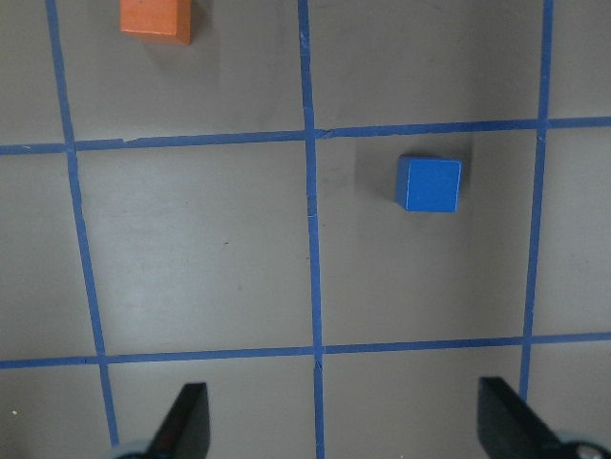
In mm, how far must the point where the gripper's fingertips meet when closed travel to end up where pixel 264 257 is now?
326

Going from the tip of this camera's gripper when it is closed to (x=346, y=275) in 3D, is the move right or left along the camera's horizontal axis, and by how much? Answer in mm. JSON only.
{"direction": "right", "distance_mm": 27}

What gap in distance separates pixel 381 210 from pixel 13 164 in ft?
1.262

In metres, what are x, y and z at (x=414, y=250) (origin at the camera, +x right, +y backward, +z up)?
(0.112, -0.479, -0.025)

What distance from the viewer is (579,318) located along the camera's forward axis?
0.498 meters

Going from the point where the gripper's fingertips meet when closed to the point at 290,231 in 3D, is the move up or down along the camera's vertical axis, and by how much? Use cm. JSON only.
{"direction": "up", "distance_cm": 5.4}

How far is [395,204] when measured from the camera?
46.8 centimetres

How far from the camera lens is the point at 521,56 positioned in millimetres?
438

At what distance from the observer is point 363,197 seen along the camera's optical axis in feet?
1.529

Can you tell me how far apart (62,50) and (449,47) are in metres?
0.380

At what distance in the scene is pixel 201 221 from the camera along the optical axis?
47.0 centimetres

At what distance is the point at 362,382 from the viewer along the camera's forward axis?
1.680 feet

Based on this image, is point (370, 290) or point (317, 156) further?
point (370, 290)

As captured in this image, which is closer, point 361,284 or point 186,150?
point 186,150

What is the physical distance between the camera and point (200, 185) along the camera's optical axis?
0.461m

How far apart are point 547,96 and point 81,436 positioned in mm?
645

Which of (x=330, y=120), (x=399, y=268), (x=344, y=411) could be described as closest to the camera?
(x=330, y=120)

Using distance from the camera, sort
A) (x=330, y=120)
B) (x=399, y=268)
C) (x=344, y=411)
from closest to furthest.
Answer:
(x=330, y=120)
(x=399, y=268)
(x=344, y=411)

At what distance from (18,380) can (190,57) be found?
413 mm

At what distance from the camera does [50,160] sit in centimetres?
45.3

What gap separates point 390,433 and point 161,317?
0.302m

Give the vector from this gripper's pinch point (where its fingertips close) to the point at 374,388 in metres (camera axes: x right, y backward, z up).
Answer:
(0.063, -0.355, -0.129)

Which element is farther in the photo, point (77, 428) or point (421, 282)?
point (77, 428)

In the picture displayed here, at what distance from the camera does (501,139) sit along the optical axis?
0.455m

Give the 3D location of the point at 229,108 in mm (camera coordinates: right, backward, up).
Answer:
(-82, -445, 119)

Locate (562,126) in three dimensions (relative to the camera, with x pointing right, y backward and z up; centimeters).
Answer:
(25.9, -45.3, 10.3)

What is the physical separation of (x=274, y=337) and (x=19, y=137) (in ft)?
1.110
